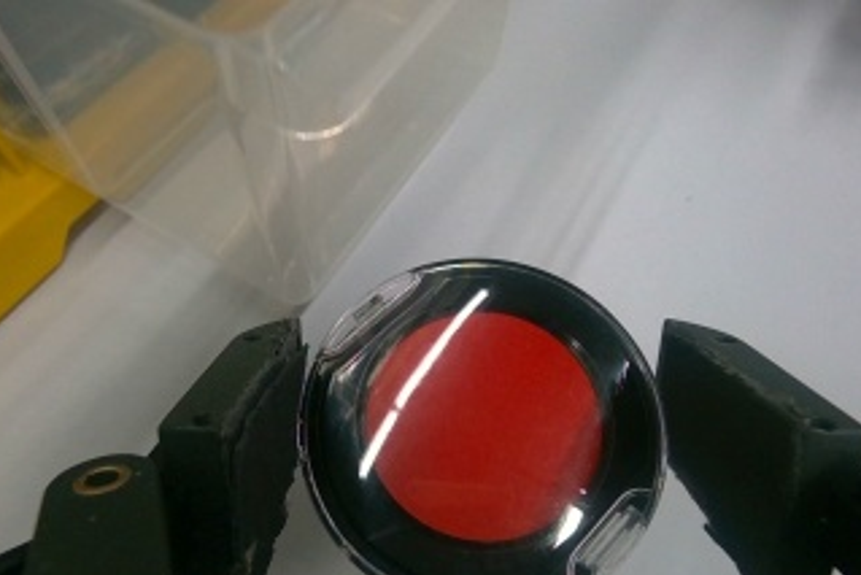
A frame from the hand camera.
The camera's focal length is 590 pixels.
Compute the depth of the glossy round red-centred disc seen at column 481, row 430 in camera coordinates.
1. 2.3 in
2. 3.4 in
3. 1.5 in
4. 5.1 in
2
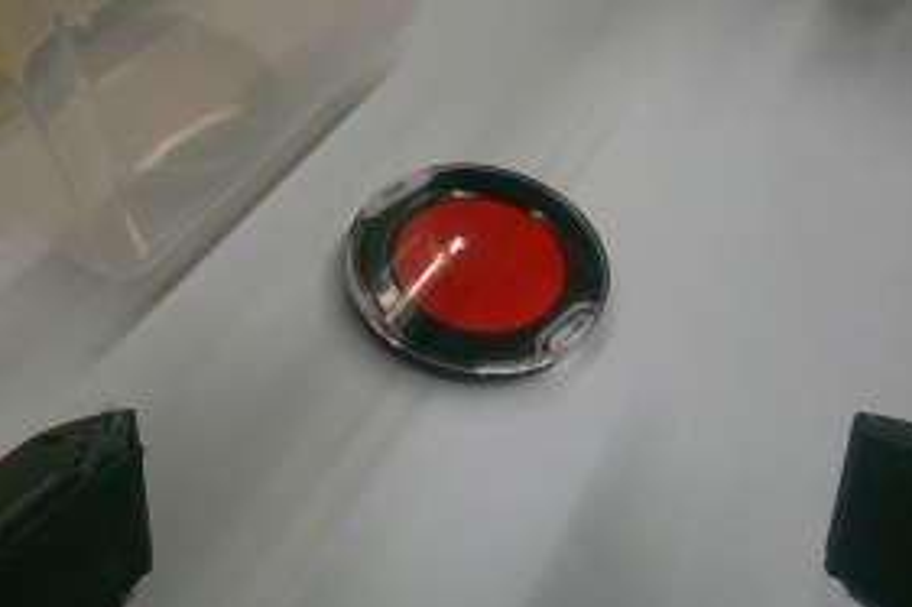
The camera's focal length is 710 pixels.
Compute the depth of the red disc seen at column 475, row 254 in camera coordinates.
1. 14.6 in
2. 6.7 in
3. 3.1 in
2
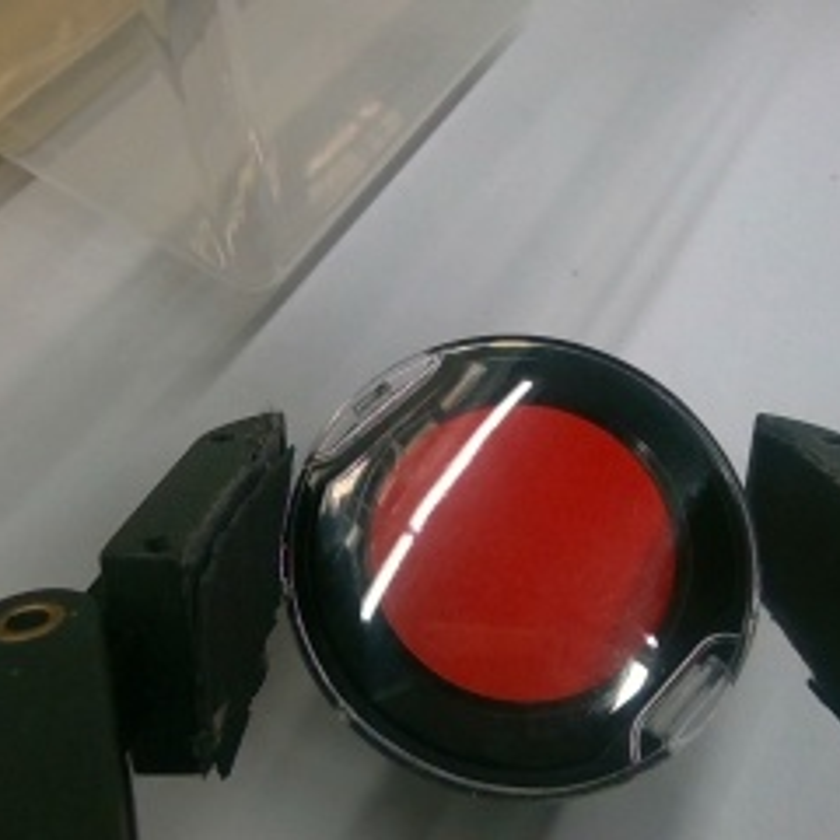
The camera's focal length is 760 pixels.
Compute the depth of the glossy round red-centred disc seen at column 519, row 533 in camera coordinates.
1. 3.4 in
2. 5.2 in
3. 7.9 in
1
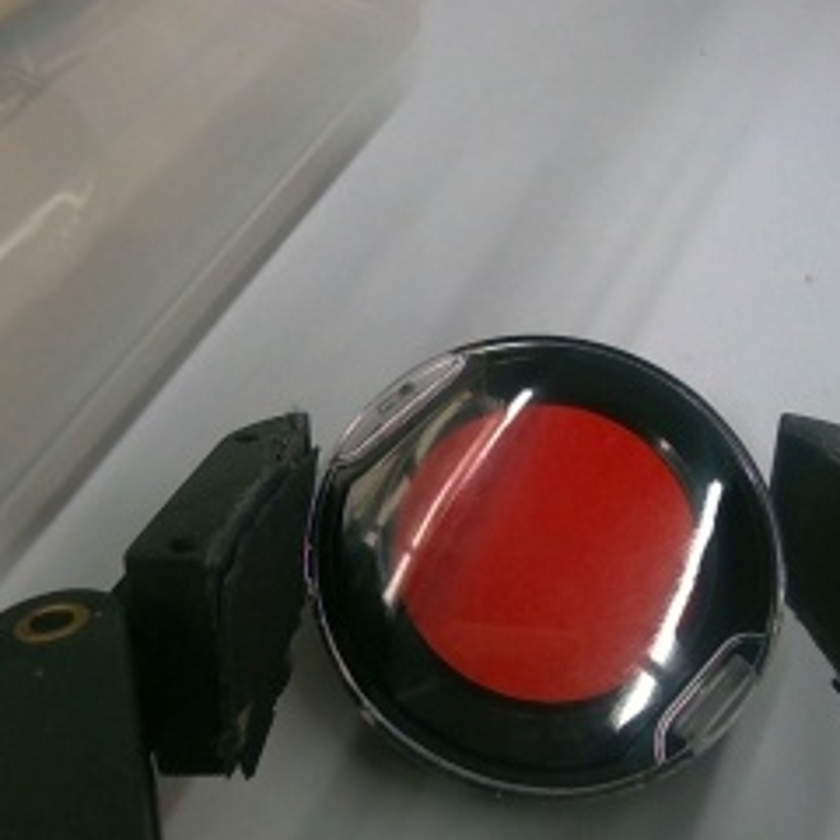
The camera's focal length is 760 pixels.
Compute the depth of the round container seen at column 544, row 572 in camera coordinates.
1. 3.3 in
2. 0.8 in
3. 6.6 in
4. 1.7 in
1
